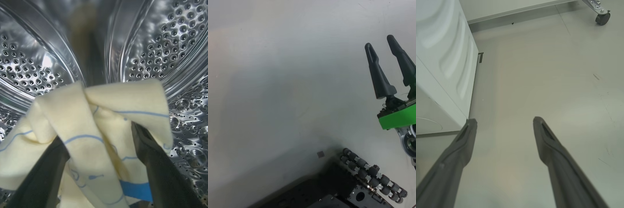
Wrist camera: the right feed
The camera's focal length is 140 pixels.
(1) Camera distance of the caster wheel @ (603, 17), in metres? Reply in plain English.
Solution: 0.607m.
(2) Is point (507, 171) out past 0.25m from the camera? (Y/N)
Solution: Y.
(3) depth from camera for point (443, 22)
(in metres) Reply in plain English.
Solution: About 0.361m.
